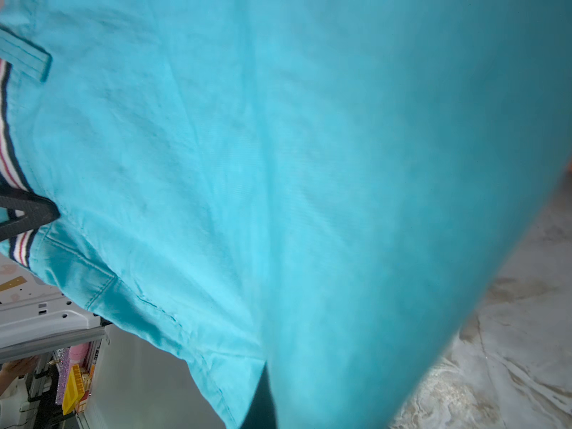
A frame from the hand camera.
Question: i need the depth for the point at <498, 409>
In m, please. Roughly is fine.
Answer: Around 0.23 metres.

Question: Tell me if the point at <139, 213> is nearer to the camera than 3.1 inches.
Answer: No.

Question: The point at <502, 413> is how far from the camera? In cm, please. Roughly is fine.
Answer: Around 23 centimetres.

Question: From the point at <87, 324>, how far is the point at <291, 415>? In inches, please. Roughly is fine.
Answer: Around 20 inches.

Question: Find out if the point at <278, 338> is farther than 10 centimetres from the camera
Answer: Yes.

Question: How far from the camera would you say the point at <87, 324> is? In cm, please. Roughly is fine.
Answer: Around 43 centimetres.

